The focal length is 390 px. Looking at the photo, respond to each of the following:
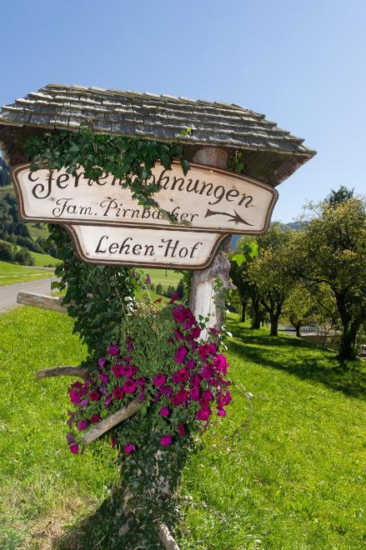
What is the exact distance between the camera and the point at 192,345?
162 inches

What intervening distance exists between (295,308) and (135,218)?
30737mm

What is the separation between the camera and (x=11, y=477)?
5.59 m

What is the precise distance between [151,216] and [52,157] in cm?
109

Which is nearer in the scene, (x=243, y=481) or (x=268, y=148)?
(x=268, y=148)

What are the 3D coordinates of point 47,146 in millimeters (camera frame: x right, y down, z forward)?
(-1302, -1243, 3766)

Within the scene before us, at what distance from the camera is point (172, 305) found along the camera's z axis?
14.2 feet

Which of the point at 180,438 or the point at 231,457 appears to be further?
the point at 231,457

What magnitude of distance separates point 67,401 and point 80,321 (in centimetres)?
542

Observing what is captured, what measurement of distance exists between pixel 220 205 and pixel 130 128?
1180 millimetres

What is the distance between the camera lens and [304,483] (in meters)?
7.92

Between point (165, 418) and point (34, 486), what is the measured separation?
2475 millimetres

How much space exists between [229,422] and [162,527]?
603 cm

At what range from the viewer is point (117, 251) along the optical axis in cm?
401

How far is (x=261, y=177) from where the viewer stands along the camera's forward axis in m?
4.53

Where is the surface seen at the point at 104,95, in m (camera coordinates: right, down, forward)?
(-0.89, -2.03, 4.42)

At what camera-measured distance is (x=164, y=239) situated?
13.4 feet

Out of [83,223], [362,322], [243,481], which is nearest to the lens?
[83,223]

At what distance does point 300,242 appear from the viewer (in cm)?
2502

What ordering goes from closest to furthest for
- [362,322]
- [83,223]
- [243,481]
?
[83,223] → [243,481] → [362,322]

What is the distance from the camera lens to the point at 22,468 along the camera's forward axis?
5848mm

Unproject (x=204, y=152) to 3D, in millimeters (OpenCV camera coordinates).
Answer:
(225, -1281, 4080)

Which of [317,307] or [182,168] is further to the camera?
[317,307]
